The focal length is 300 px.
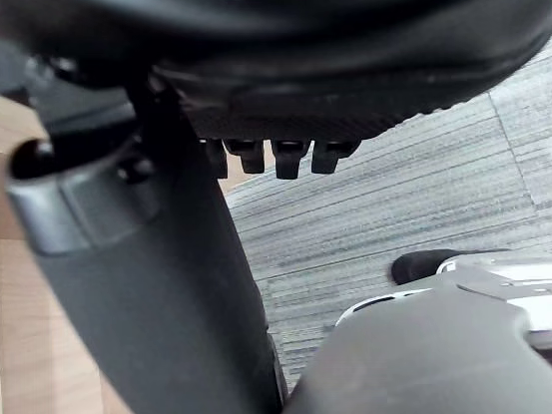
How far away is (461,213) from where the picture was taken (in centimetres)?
54.3

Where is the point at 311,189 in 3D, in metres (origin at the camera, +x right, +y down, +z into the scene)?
(0.076, -0.040, 0.657)

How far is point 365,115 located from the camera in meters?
0.066

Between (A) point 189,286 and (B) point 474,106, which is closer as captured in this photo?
(A) point 189,286

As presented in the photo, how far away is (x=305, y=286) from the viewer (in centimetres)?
63.7

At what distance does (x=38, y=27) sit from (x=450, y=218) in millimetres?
612

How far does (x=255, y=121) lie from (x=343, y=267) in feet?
1.898

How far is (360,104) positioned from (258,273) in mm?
650

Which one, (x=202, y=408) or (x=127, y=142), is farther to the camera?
(x=202, y=408)

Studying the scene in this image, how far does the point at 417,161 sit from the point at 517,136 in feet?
0.506

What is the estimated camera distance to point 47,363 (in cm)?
63.1

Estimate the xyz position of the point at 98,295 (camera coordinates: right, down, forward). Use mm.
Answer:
(-32, 16, 54)

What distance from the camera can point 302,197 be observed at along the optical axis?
662mm

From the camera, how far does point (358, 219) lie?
0.610m

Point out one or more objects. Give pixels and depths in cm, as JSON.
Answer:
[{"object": "grey carpet", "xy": [419, 200], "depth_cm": 57.1}]

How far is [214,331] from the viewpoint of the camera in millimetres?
63

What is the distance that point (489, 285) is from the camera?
14.2cm

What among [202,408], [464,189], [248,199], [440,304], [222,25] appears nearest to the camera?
[222,25]
